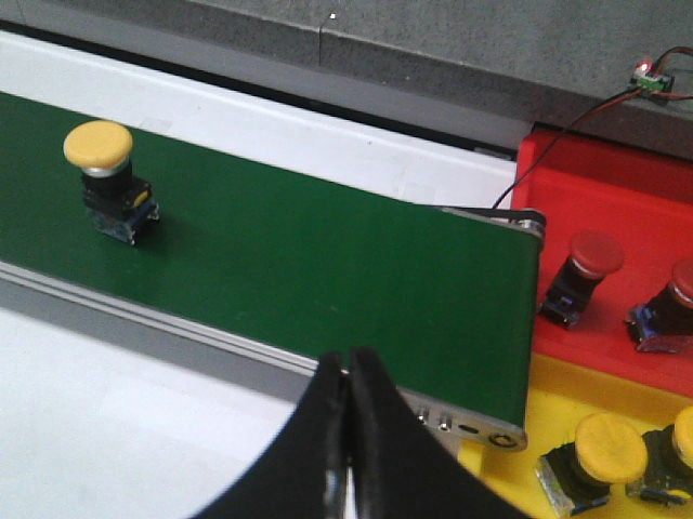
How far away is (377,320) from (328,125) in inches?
11.35

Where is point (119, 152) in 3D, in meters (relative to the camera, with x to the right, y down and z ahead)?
(-0.131, -0.055, 0.315)

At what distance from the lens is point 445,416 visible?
30.8 centimetres

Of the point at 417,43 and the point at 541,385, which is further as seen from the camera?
the point at 417,43

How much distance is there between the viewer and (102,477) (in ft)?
1.097

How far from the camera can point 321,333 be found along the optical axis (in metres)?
0.329

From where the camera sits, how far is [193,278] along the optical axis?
347mm

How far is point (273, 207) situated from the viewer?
0.392 meters

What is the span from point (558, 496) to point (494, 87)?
339 millimetres

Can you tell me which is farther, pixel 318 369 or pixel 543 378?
pixel 543 378

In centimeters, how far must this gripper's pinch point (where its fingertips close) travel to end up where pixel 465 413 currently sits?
20.7

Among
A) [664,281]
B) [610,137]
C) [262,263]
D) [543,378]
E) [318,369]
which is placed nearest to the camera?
[318,369]

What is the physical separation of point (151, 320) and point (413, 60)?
0.326 m

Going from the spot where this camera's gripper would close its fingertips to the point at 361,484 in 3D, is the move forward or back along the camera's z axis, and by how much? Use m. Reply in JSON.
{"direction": "back", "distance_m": 0.034}

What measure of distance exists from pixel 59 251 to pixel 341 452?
0.332 meters

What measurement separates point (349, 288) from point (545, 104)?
0.893 ft

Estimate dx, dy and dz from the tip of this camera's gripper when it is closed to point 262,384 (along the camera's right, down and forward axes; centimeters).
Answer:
(-6.0, 6.6, 26.4)

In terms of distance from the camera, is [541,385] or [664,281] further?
[664,281]

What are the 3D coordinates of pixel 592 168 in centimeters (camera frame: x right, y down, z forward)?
(24.3, -7.7, 52.2)

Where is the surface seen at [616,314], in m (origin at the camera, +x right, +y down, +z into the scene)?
(0.220, 0.054, 0.433)

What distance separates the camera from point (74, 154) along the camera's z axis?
1.013ft

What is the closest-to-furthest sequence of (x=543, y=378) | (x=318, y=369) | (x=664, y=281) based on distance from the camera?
1. (x=318, y=369)
2. (x=543, y=378)
3. (x=664, y=281)

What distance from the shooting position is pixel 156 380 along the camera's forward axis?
0.377 metres

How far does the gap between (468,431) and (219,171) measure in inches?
10.10

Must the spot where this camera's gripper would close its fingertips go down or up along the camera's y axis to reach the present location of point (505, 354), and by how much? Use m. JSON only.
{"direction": "down", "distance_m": 0.034}

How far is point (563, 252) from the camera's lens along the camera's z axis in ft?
1.547

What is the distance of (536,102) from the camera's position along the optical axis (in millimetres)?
486
